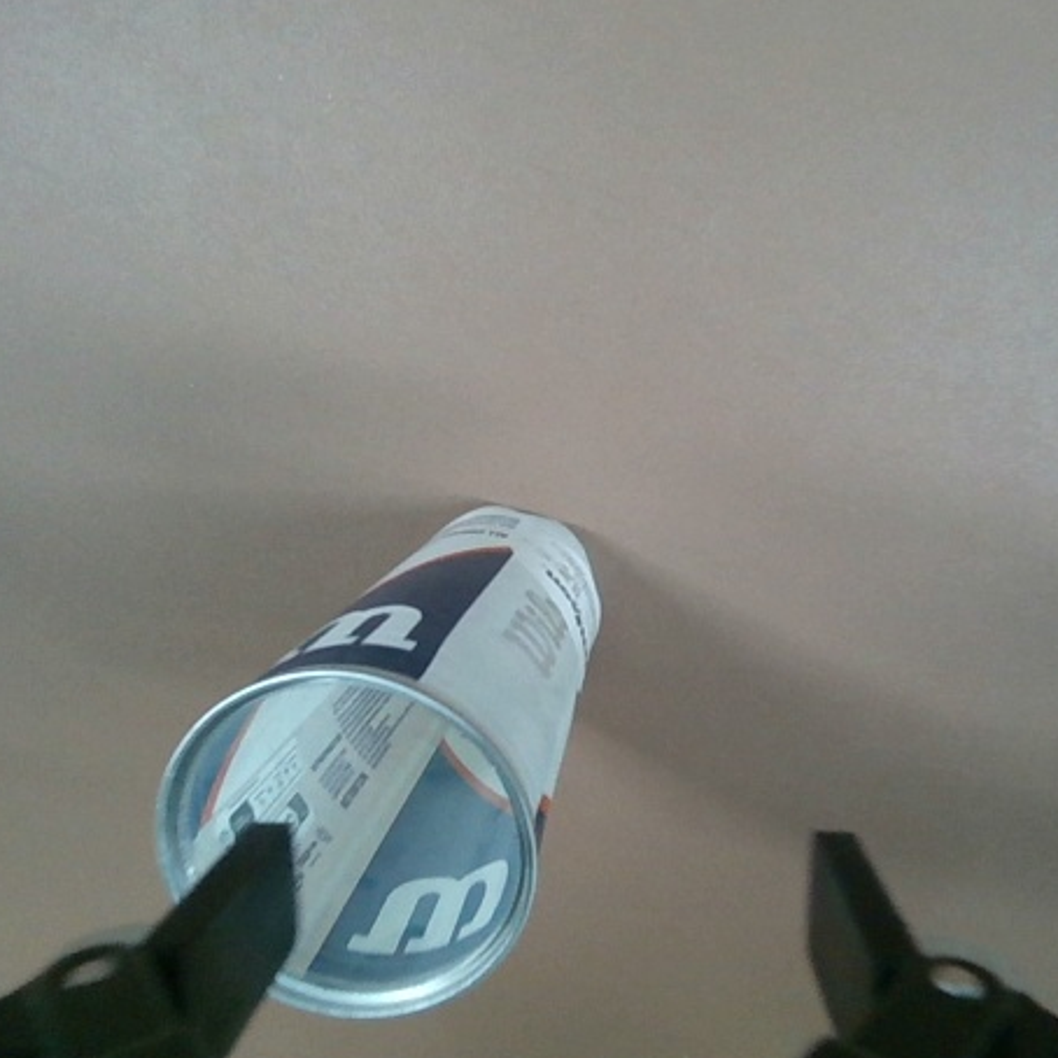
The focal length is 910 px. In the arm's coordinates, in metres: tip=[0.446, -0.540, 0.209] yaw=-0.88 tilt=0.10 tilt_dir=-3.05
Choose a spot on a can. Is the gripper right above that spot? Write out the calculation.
Can: pixel (404, 737)
Where the gripper would land: (615, 606)
Gap right in the picture: about -0.053 m
Gap up in the picture: about -0.006 m
Picture right, in the arm's axes = (cos(yaw), sin(yaw)) = (cos(-0.88), sin(-0.88)) = (0.637, -0.771)
Picture up, in the arm's axes = (-sin(yaw), cos(yaw)) = (0.771, 0.637)
Move = gap right * picture right + gap up * picture up = -0.053 * (0.637, -0.771) + (-0.006) * (0.771, 0.637) = (-0.038, 0.037) m
Goal = tip + move = (0.446, -0.540) + (-0.038, 0.037) = (0.408, -0.503) m
Length of the move = sqrt((-0.038)^2 + 0.037^2) = 0.053 m
Lined up (within 0.02 m)? 0.053 >= 0.02, so no
